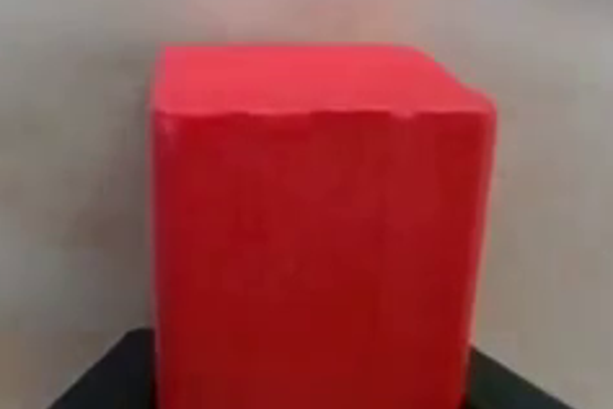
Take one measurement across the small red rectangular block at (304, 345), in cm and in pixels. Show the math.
Physical size ≈ 2.9 cm
Edge pixels: (159, 345), (466, 345)
Size in pixels = 466 - 159 = 307 px
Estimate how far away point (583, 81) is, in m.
0.100
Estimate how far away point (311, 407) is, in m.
0.080
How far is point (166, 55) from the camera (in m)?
0.095
